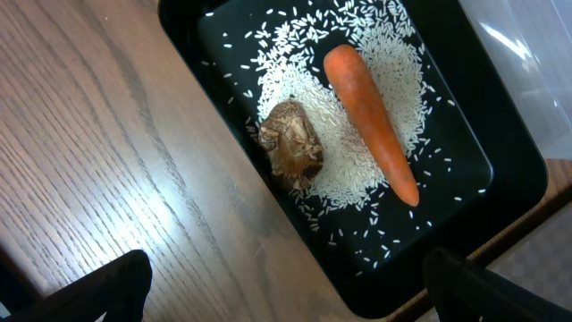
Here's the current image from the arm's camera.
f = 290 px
The smooth tapered orange carrot is the target; the vertical direction the shallow black tray near (497, 164) needs to travel in the image is up.
With respect to the shallow black tray near (497, 164), the smooth tapered orange carrot is positioned to the left in the frame.
